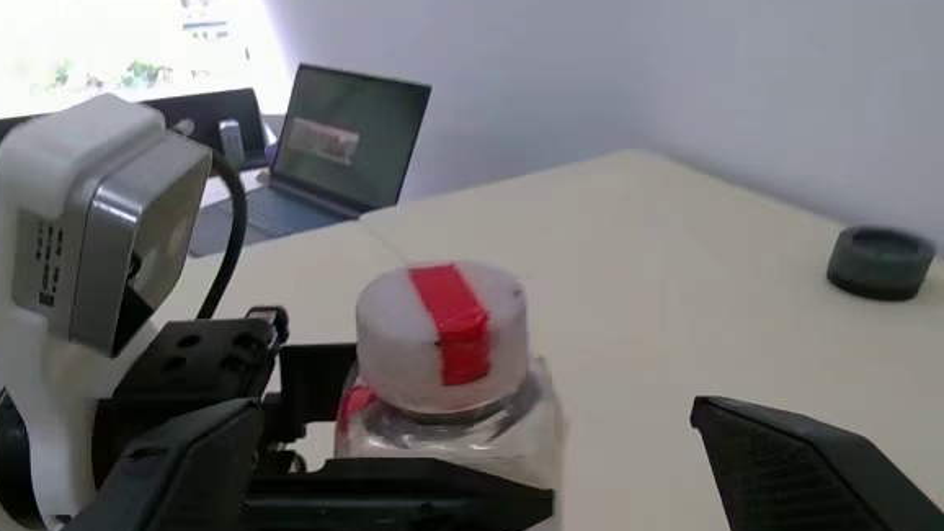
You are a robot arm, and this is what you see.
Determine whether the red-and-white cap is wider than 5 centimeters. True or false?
False
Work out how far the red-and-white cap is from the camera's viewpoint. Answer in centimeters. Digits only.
12.1
